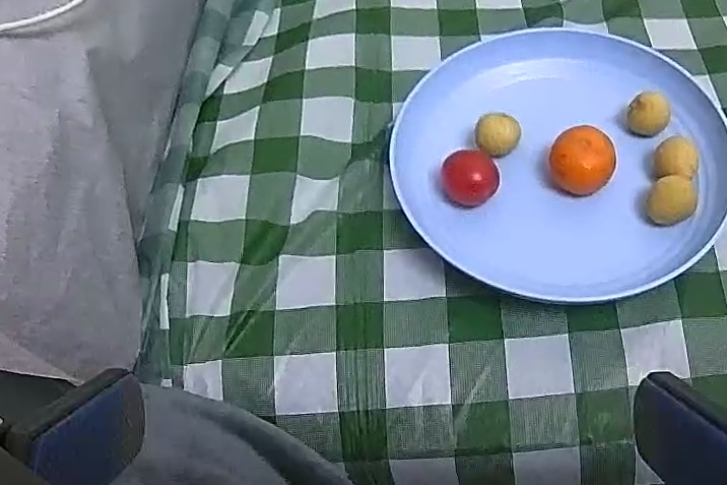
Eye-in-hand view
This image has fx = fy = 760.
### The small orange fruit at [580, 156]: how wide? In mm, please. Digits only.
38

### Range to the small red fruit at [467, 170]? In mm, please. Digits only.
401

